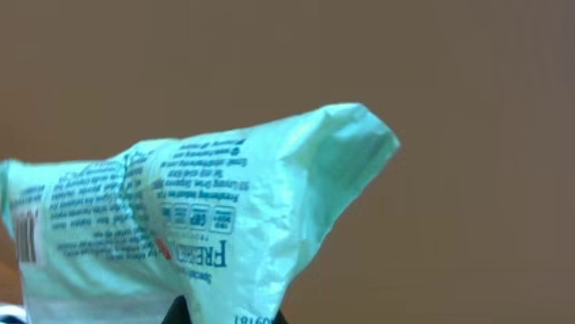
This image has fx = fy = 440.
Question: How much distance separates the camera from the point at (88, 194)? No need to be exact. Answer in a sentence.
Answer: It's roughly 101 mm from the lens.

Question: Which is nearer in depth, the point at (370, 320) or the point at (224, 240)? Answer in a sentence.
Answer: The point at (224, 240) is closer to the camera.

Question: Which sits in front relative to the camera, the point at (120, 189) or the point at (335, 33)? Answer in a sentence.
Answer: That would be the point at (120, 189).

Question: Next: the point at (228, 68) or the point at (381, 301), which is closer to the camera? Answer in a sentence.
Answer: It looks like the point at (228, 68) is nearer.

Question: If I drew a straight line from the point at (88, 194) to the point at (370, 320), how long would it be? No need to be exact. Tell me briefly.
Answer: Looks like 320 mm.

